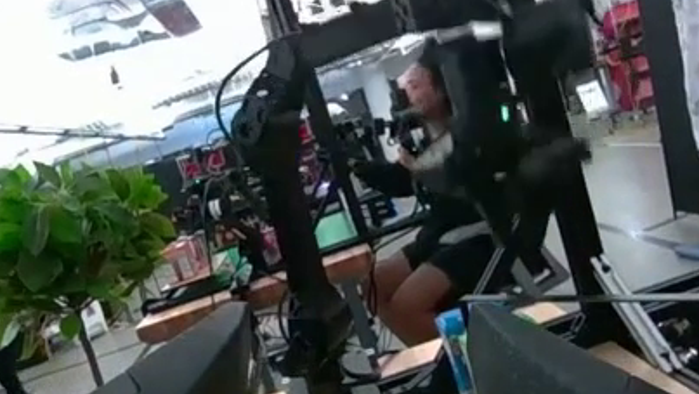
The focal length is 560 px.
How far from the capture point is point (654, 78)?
3405mm

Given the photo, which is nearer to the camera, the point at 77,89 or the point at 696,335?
the point at 696,335

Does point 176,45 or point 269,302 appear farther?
point 176,45

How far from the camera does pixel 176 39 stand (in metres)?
4.802

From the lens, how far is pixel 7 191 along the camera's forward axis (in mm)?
482

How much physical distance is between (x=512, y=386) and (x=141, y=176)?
54.3 centimetres

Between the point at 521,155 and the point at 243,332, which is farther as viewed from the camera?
the point at 521,155

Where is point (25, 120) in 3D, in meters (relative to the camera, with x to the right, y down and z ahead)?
(-2.825, -0.666, 4.744)

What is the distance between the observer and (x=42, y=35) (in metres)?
4.618

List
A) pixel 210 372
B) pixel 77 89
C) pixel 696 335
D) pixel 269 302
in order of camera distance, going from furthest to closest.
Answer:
pixel 77 89, pixel 269 302, pixel 696 335, pixel 210 372

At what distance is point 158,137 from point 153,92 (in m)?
0.389

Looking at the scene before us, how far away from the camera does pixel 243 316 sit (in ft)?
0.315

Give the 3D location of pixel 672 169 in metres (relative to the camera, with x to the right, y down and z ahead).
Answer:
(1.911, -0.160, 3.455)

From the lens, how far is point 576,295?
719mm

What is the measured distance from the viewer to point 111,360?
13.884 ft

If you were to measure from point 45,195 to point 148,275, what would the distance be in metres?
0.136

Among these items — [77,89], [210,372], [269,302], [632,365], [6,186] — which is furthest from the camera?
[77,89]

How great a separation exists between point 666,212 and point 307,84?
3.599 m

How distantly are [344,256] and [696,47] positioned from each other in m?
2.313

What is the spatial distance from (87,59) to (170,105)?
789 mm

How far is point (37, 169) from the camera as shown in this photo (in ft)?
1.657

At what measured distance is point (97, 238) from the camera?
508mm

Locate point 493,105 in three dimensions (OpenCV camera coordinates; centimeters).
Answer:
(13.2, -8.4, 53.5)
